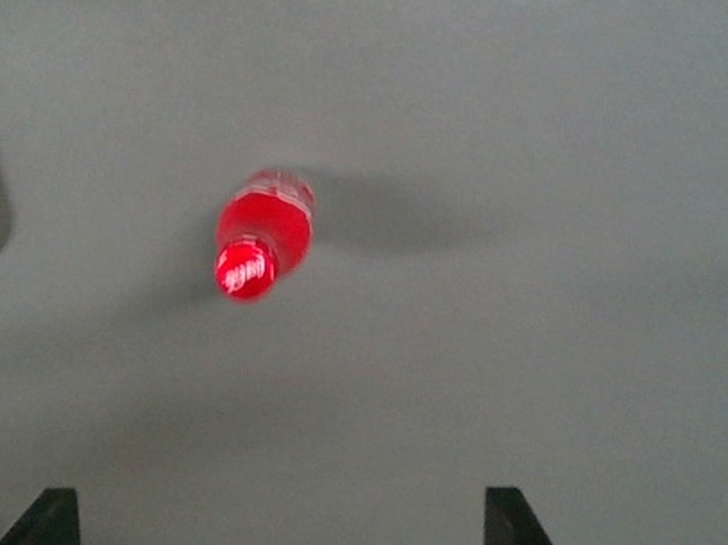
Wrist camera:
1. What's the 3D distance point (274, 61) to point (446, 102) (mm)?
approx. 117 mm
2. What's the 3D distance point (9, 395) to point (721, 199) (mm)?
approx. 529 mm
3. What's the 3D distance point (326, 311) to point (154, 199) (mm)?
approx. 143 mm
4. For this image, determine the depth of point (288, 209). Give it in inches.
approx. 14.2 in
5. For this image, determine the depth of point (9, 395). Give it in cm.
approx. 49.3 cm
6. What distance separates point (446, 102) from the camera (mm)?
approx. 461 mm
